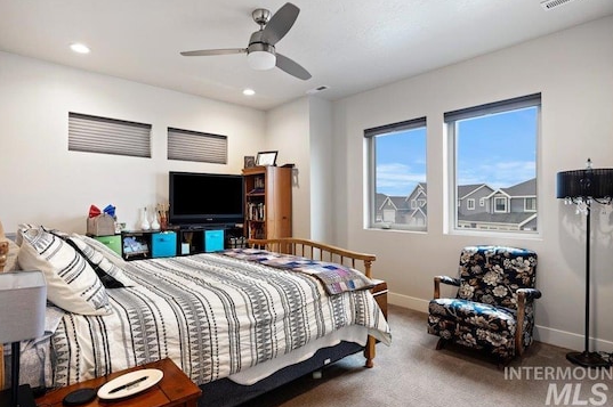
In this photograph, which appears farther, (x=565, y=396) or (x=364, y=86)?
(x=364, y=86)

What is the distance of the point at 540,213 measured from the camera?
354 centimetres

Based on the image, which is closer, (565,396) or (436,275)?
(565,396)

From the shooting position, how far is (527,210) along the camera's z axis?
144 inches

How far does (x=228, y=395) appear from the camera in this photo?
199 centimetres

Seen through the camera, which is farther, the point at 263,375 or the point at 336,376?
the point at 336,376

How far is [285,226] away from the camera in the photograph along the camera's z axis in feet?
17.4

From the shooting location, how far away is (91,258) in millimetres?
2090

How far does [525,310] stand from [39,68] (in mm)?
5180

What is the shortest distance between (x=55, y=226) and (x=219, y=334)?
2982 millimetres

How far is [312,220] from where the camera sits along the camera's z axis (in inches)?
201

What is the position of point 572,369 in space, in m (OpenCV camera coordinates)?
(2.02, 1.26, 2.87)

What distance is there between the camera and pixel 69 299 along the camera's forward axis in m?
1.62

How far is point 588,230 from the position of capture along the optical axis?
297 centimetres

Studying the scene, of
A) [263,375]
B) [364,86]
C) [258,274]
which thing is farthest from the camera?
[364,86]

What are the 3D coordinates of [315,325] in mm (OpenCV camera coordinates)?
(56, 790, 2375)

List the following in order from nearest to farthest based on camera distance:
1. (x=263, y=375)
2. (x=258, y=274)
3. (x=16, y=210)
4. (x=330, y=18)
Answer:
(x=263, y=375) → (x=258, y=274) → (x=330, y=18) → (x=16, y=210)

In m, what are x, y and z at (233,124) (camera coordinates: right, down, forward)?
(-1.11, -1.19, 5.45)

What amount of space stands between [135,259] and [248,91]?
2568mm

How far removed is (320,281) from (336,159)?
3.10 m

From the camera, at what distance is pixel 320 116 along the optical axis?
524 centimetres

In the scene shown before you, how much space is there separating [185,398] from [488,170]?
369 centimetres

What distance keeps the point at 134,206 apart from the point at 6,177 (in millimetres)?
1290
